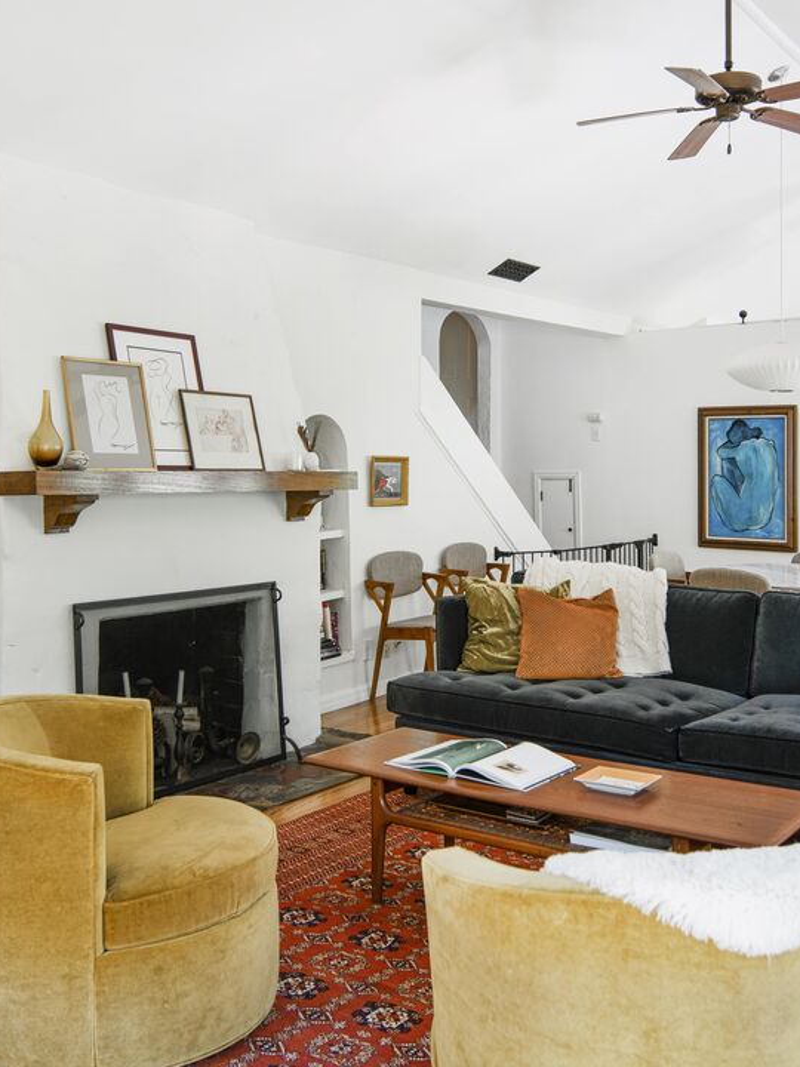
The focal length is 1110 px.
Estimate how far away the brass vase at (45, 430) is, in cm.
430.1
